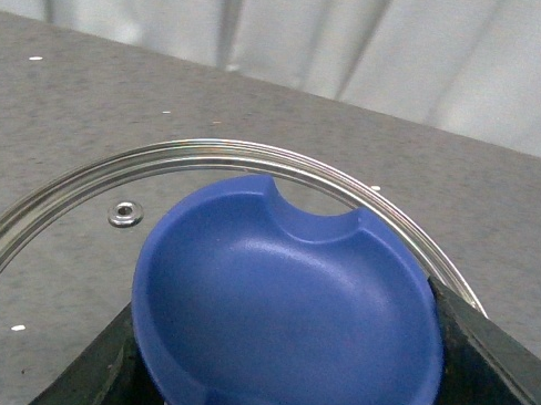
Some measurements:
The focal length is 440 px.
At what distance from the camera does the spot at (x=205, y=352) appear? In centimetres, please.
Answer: I'd say 8.0 cm.
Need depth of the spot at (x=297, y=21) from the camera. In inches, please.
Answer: Roughly 16.4 in from the viewpoint.
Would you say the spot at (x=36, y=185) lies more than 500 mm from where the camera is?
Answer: no
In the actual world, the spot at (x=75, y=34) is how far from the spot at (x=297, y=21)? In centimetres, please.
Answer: Around 22.8 cm, point to point.
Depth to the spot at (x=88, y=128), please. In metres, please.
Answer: 0.364 m or so.
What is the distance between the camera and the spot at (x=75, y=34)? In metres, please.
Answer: The depth is 0.449 m.
